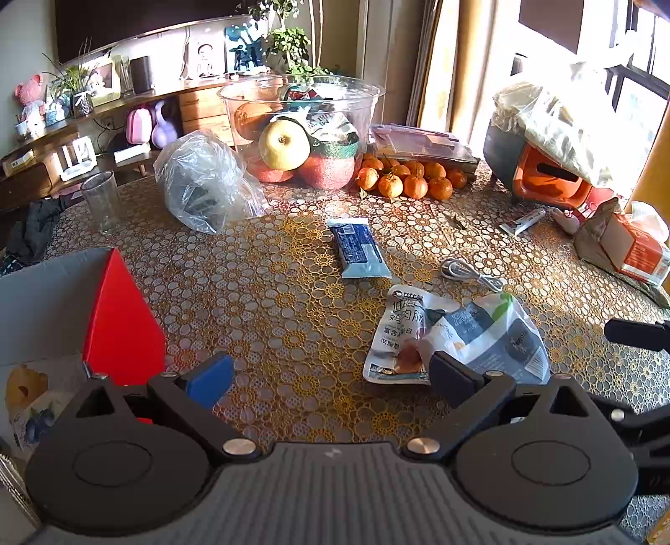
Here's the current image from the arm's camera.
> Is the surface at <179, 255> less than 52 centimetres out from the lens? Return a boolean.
True
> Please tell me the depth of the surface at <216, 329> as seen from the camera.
Approx. 26.6 centimetres.
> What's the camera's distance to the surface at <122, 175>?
Approx. 135.3 centimetres.
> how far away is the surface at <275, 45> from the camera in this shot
Approx. 122.2 centimetres.
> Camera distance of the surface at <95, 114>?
Approx. 108.2 centimetres.
